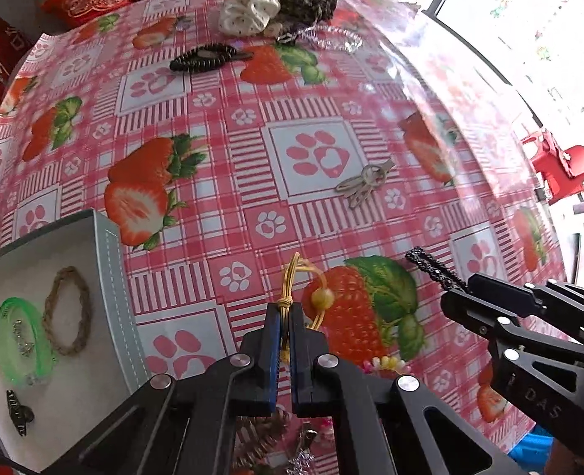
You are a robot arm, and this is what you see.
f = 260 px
Find the distance between pixel (115, 138) and the camera. (Unit: cm) Roughly 16.6 cm from the viewpoint.
What distance is pixel (450, 376) from the camera at in cm? That's 15.5 cm.
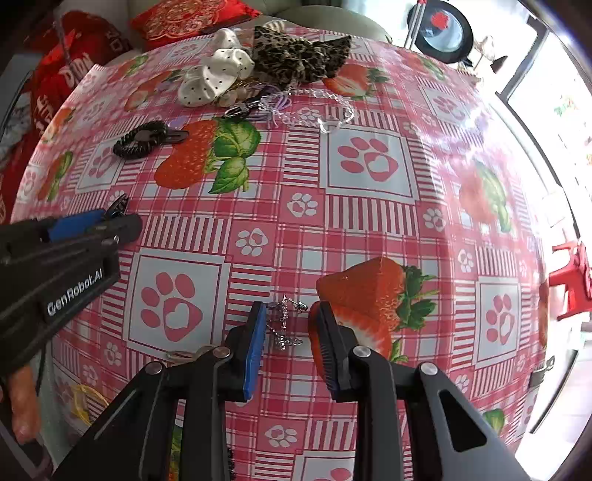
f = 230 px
Find the distance between pixel (247, 66) and the camera. (Unit: cm) Roughly 15.8 cm from the viewpoint.
What distance is pixel (131, 124) from the camera at in cm? That's 17.7 cm.
